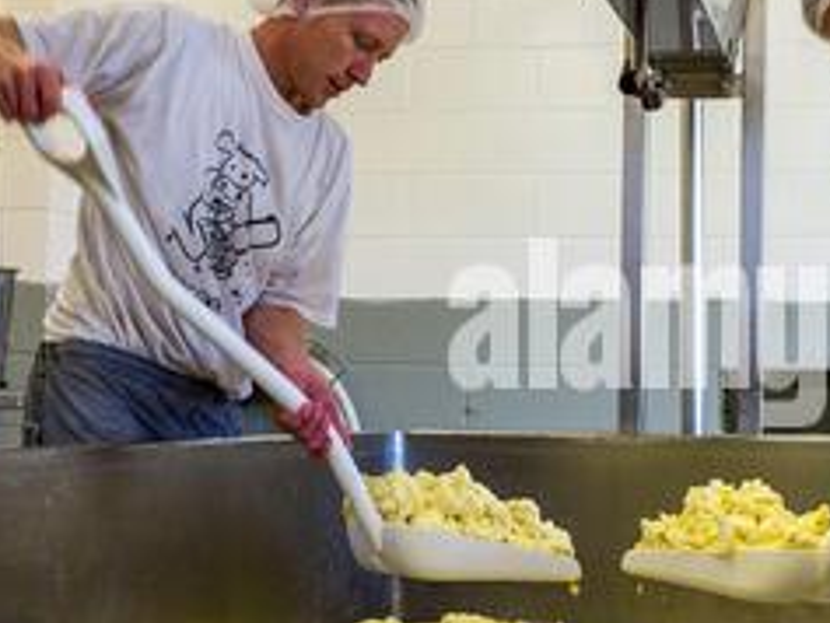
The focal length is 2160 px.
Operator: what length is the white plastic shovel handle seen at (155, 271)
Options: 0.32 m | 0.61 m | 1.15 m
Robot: 0.61 m
